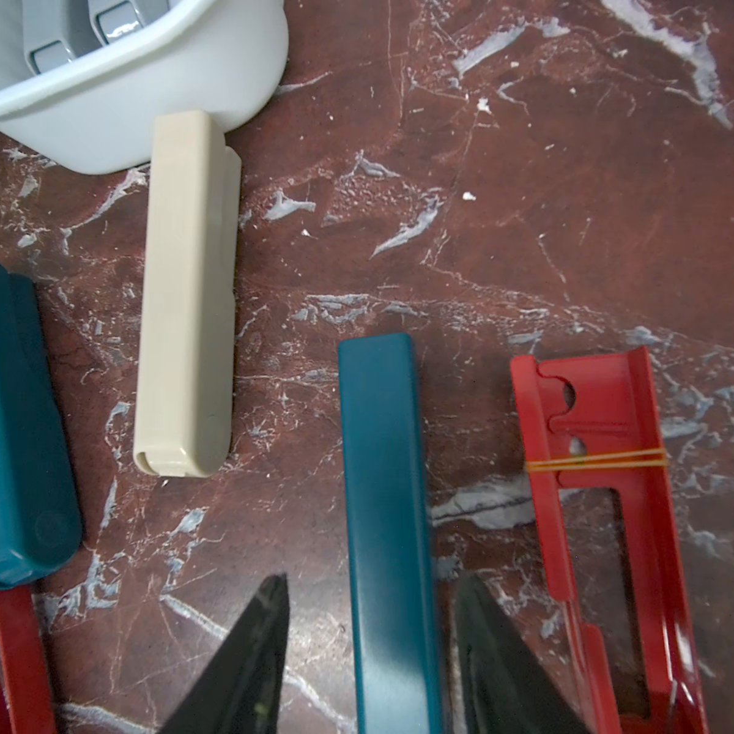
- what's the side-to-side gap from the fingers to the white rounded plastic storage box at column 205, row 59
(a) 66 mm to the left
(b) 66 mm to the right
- (a) 66 mm to the left
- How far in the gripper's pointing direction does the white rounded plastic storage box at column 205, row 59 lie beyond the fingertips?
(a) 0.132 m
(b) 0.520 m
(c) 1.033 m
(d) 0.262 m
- (a) 0.132 m
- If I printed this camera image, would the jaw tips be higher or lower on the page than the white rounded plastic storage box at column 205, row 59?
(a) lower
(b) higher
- (a) lower
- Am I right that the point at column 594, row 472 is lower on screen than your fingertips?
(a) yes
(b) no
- (b) no
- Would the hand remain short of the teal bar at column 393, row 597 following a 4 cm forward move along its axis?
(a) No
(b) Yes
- (a) No
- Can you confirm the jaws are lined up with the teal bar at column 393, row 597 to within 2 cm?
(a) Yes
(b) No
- (b) No
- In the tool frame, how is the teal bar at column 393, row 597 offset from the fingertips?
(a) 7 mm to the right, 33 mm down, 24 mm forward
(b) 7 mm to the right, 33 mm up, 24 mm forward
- (a) 7 mm to the right, 33 mm down, 24 mm forward
